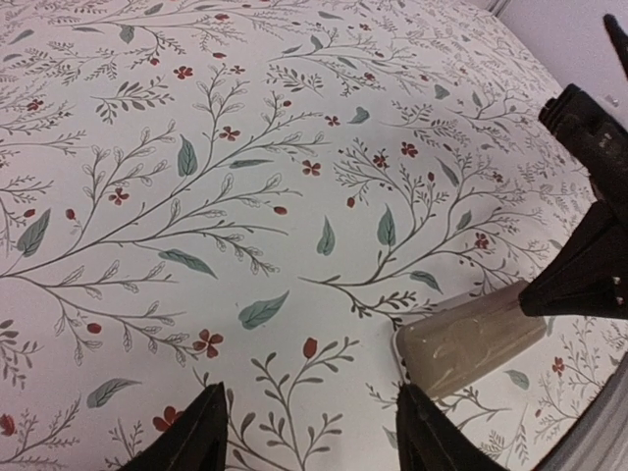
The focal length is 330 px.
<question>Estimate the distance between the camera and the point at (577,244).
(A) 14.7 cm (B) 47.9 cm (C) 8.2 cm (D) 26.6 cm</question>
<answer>A</answer>
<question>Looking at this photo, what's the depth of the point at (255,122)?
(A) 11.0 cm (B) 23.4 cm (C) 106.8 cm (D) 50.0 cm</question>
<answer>B</answer>
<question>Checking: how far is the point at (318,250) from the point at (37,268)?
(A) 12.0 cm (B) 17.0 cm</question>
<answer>B</answer>
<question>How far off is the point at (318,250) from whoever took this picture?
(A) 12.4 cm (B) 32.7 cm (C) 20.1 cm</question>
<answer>C</answer>
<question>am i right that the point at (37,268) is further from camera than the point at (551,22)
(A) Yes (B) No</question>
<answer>B</answer>
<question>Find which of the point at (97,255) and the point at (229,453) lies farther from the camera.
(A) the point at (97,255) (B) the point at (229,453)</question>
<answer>A</answer>
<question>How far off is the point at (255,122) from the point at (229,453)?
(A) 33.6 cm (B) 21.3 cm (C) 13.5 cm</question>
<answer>B</answer>
